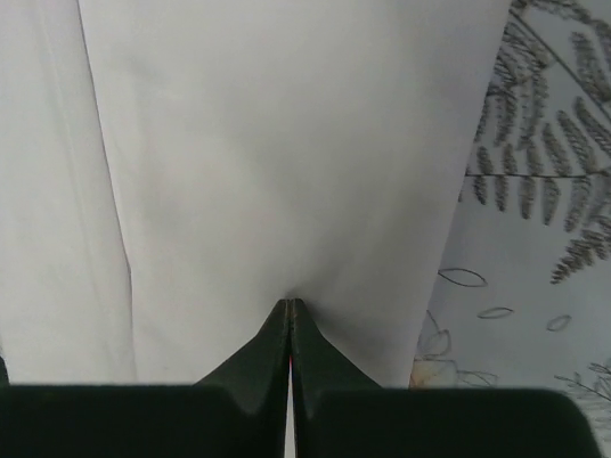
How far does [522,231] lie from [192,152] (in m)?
0.098

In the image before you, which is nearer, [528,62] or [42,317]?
[528,62]

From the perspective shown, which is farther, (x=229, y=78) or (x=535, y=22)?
(x=229, y=78)

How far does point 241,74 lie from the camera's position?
125 mm

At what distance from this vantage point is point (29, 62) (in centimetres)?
16.0

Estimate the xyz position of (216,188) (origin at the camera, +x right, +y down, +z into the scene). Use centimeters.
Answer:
(-2.9, -1.3, 14.5)

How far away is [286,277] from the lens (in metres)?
0.148

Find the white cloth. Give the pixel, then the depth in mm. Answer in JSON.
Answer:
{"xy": [294, 144], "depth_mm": 127}

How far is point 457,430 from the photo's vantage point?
31 millimetres

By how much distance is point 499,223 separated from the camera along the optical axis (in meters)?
0.111

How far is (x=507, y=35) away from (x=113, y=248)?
0.155 metres

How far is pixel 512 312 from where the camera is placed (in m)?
0.119

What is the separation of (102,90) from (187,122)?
36 mm

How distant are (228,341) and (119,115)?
0.092 m

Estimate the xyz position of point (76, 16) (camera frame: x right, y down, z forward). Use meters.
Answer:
(-0.072, -0.067, 0.142)

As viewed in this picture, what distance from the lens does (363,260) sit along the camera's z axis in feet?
0.435

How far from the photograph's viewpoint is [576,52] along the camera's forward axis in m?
0.091

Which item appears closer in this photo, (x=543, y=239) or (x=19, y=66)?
(x=543, y=239)
